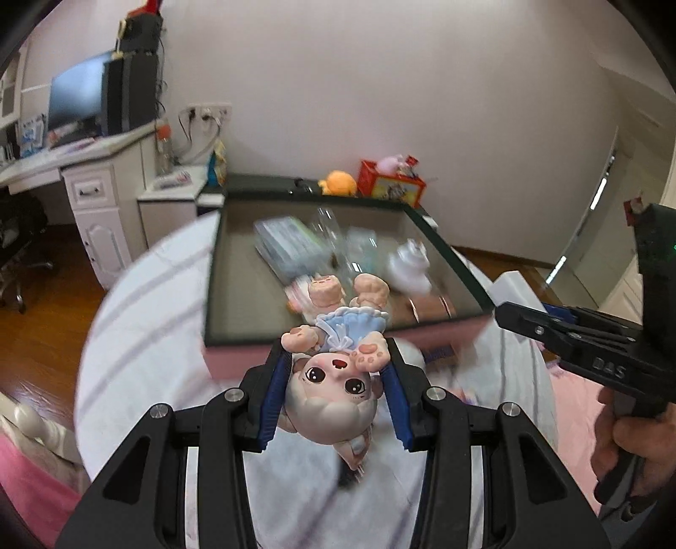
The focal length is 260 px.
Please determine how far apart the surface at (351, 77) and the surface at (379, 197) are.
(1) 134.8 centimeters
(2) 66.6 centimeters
2
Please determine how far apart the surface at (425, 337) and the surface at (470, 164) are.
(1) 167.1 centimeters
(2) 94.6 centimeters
1
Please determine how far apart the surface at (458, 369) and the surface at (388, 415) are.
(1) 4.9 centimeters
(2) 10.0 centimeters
2
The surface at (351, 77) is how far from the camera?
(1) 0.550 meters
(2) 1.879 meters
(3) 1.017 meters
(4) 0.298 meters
3
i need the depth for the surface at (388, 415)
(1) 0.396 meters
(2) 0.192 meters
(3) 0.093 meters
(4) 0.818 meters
2
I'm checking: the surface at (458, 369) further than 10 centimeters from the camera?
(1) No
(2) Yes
2
